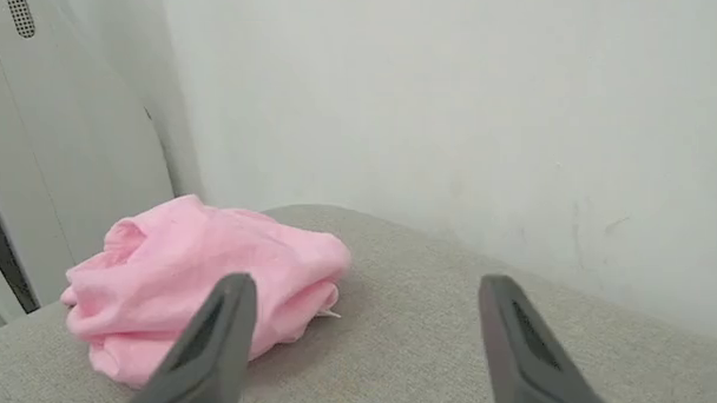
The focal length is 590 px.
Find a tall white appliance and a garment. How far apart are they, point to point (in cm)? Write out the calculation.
Tall white appliance: at (15, 117), depth: about 83.1 cm
Garment: at (183, 244), depth: about 34.5 cm
Gap in the image plane: about 42.7 cm
Depth gap = 83.1 - 34.5 = 48.6 cm
Distance = sqrt(gap in the image plane^2 + depth gap^2) = sqrt(42.7^2 + 48.6^2) = 64.7 cm
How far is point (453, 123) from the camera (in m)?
0.622
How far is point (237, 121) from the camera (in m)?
0.923
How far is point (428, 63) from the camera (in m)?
0.612
